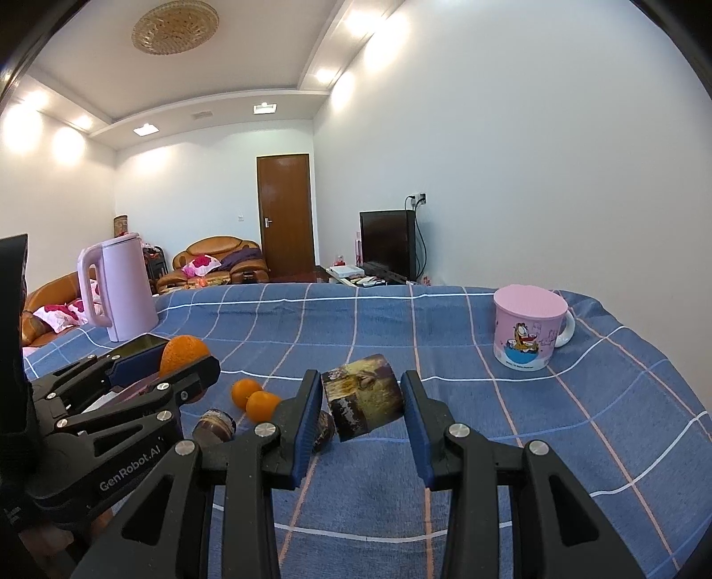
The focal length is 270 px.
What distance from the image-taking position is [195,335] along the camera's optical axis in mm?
441

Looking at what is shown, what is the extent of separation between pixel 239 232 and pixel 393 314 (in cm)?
423.8

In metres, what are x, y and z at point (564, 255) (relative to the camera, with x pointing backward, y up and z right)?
(-0.817, 0.195, 0.784)

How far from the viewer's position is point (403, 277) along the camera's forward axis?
1.72 metres

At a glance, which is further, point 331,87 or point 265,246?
point 265,246

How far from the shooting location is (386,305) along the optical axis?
0.43 metres

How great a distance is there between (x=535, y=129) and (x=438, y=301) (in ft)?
3.27

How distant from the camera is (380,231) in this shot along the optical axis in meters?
1.94

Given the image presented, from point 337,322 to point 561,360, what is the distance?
1.111 ft

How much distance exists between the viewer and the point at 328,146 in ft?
10.84

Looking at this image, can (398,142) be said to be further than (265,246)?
No

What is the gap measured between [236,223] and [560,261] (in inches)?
168.52

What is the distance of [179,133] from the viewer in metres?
3.11

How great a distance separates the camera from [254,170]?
3.81 m

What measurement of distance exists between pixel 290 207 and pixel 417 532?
4611 millimetres

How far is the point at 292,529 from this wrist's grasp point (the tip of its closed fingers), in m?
0.12

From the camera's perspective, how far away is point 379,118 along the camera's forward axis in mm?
1908

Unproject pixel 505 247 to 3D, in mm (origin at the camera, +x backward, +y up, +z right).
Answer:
(-1110, 269, 673)

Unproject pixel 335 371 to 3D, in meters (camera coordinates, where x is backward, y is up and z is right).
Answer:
(-0.115, -0.028, -0.010)

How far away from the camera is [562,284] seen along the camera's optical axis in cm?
84.7

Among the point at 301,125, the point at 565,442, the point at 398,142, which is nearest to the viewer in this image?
the point at 565,442

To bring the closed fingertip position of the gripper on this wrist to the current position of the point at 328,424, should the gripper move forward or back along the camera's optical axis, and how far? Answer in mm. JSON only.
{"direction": "forward", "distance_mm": 78}

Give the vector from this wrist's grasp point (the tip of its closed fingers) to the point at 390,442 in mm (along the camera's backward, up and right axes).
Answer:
(-78, -77, 26)

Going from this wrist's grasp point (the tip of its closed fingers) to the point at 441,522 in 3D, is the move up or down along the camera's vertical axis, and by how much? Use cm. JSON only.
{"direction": "down", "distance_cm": 9.8}

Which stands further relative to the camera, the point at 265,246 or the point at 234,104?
the point at 265,246

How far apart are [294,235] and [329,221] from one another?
0.91 meters

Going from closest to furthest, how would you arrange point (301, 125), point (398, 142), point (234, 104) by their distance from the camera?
point (398, 142) → point (234, 104) → point (301, 125)
